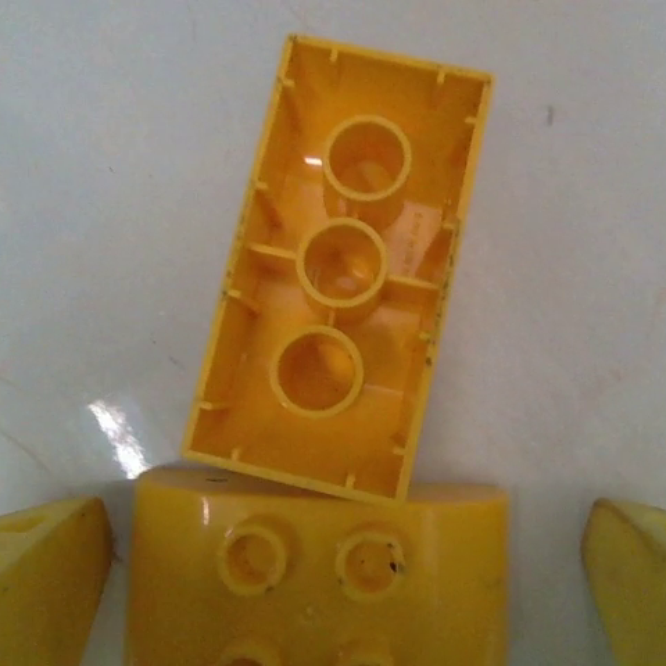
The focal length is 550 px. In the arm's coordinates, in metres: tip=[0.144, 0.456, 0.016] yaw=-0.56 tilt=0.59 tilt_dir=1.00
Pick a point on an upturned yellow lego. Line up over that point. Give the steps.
Upturned yellow lego: pixel (340, 265)
Going straight down, the gripper lands at: (347, 527)
Gap right in the image: about -0.002 m
Gap up in the image: about 0.044 m
Image right, in the arm's axes = (cos(yaw), sin(yaw)) = (cos(-0.56), sin(-0.56)) = (0.847, -0.531)
Image up, in the arm's axes = (-sin(yaw), cos(yaw)) = (0.531, 0.847)
Move = gap right * image right + gap up * image up = -0.002 * (0.847, -0.531) + 0.044 * (0.531, 0.847) = (0.022, 0.038) m
Goal = tip + move = (0.144, 0.456) + (0.022, 0.038) = (0.166, 0.494) m
Distance to move = sqrt(0.022^2 + 0.038^2) = 0.044 m
Already lined up (within 0.02 m)? 0.044 >= 0.02, so no
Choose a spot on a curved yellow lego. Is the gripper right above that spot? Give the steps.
Curved yellow lego: pixel (315, 577)
Going straight down, the gripper lands at: (347, 527)
Gap right in the image: about -0.005 m
Gap up in the image: about -0.002 m
Image right, in the arm's axes = (cos(yaw), sin(yaw)) = (cos(-0.56), sin(-0.56)) = (0.847, -0.531)
Image up, in the arm's axes = (-sin(yaw), cos(yaw)) = (0.531, 0.847)
Move = gap right * image right + gap up * image up = -0.005 * (0.847, -0.531) + (-0.002) * (0.531, 0.847) = (-0.005, 0.001) m
Goal = tip + move = (0.144, 0.456) + (-0.005, 0.001) = (0.139, 0.457) m
Distance to move = sqrt((-0.005)^2 + 0.001^2) = 0.005 m
Lined up (within 0.02 m)? 0.005 < 0.02, so yes
